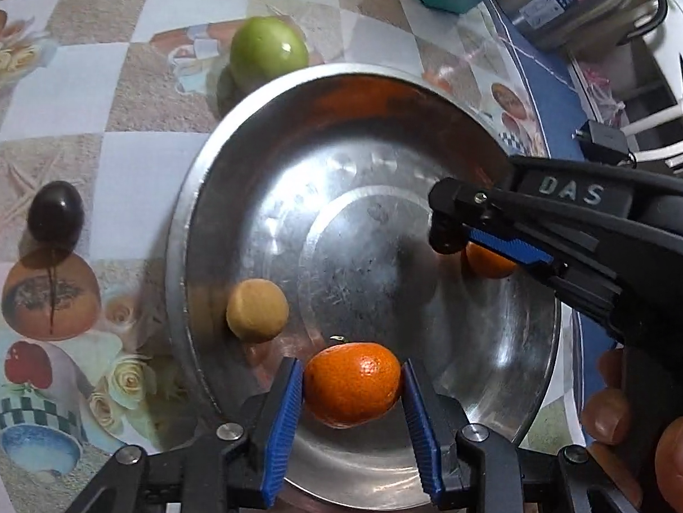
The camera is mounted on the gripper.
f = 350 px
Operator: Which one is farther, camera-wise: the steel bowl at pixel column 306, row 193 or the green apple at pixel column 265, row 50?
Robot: The steel bowl
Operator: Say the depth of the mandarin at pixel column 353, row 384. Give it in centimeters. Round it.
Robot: 11 centimeters
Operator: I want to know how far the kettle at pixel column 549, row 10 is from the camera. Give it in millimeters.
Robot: 304 millimeters
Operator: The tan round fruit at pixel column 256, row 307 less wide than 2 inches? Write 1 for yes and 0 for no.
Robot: 1
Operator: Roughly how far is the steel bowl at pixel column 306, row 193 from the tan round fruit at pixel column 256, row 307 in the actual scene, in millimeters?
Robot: 68 millimeters
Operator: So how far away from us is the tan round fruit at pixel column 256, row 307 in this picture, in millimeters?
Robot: 130 millimeters
